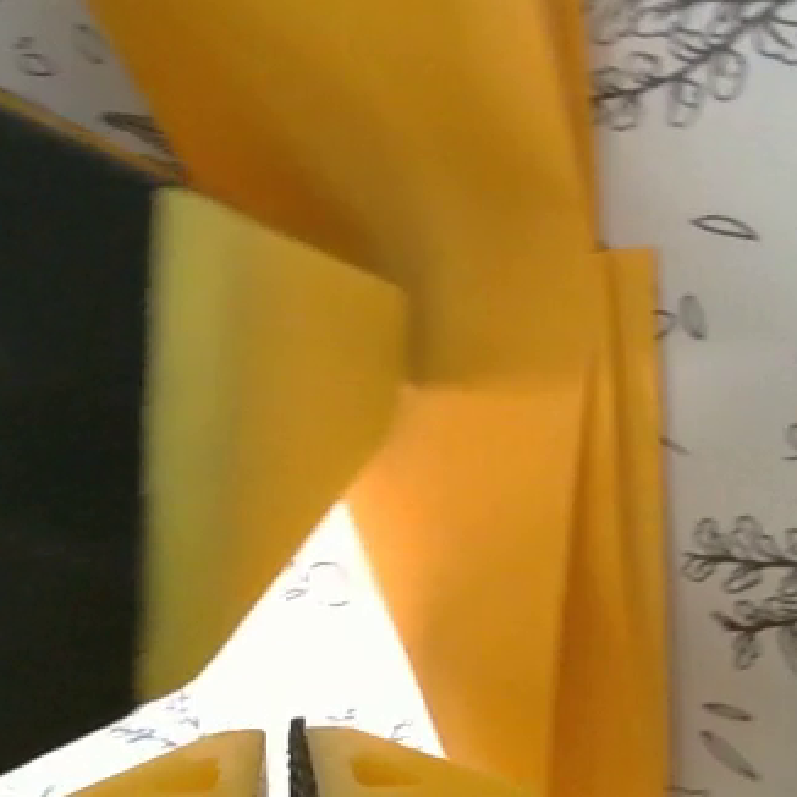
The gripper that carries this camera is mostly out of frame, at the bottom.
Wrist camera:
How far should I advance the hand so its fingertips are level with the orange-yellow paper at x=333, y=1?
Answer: 3 cm
